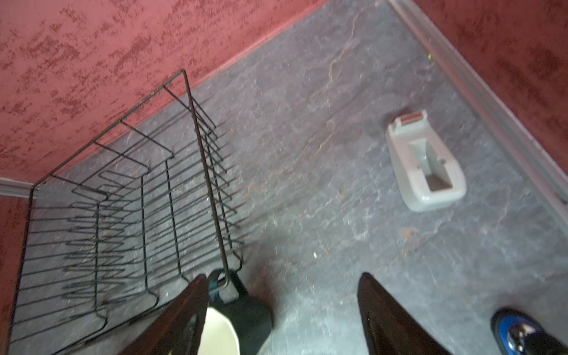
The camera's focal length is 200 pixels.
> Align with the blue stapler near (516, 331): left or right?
Right.
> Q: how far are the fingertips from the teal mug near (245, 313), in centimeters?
18.9 cm.
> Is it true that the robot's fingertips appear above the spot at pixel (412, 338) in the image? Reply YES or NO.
YES.
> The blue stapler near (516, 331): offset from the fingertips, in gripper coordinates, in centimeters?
Right by 23.9 cm, down by 13.6 cm, forward by 5.3 cm.
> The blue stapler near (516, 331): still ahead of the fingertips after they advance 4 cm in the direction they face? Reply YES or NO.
YES.
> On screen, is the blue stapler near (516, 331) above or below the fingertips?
Below.
